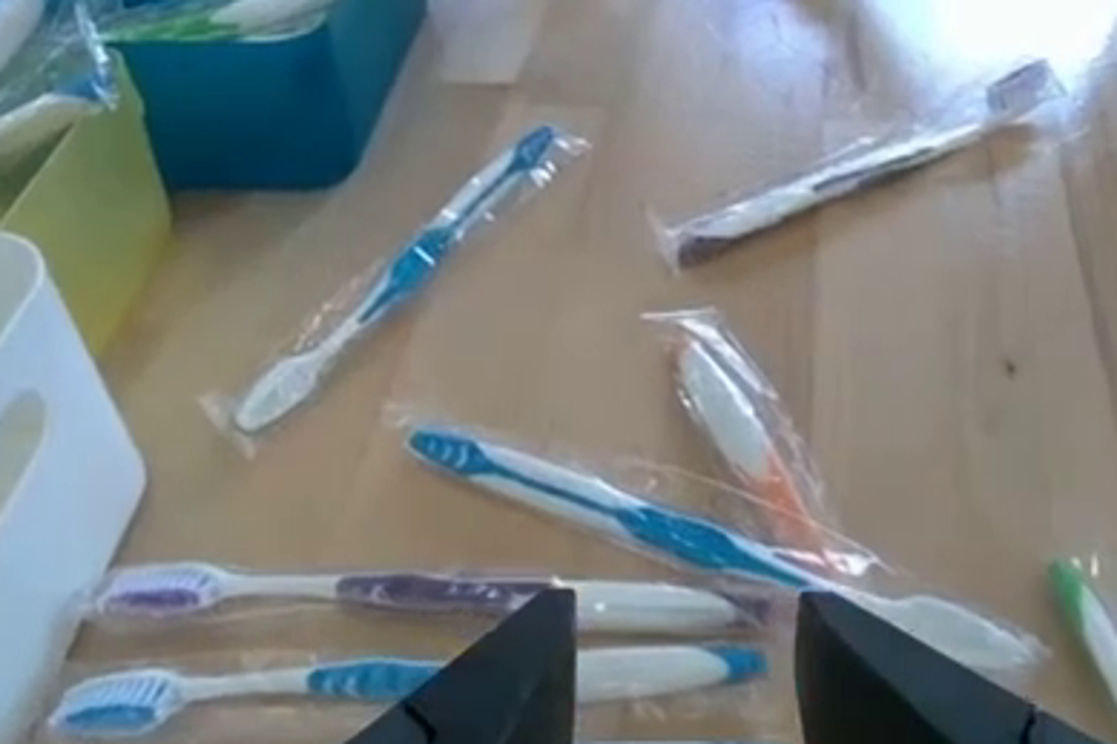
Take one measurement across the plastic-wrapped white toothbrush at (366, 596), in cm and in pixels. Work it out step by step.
Actual span: about 18.6 cm
Edges: (99, 589), (768, 607)
Apparent span = sqrt((768 - 99)^2 + (607 - 589)^2) = 669 px
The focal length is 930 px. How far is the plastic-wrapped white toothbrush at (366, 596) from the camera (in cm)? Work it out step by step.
Depth = focal length * actual span / apparent span = 930 * 18.6 / 669 = 25.9 cm
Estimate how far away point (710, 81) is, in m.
0.424
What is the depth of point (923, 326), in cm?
32.1
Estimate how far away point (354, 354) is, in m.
0.328
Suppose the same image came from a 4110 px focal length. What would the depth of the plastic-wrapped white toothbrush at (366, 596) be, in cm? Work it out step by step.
Depth = focal length * actual span / apparent span = 4110 * 18.6 / 669 = 114.3 cm
